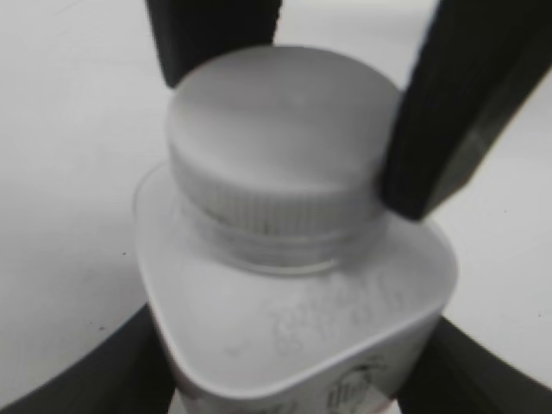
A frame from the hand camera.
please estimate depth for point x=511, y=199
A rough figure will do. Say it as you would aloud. one hundred eighty-nine millimetres
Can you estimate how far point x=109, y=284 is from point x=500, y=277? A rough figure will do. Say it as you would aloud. one hundred fifty millimetres
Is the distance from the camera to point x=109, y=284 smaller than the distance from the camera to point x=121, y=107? yes
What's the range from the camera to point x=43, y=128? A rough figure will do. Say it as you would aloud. two hundred sixteen millimetres
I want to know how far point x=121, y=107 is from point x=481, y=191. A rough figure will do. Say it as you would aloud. one hundred eighty-four millimetres
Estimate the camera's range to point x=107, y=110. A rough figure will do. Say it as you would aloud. two hundred twenty-four millimetres
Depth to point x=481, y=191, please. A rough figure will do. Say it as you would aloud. one hundred ninety-two millimetres
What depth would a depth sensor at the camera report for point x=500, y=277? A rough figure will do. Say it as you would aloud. one hundred sixty-five millimetres
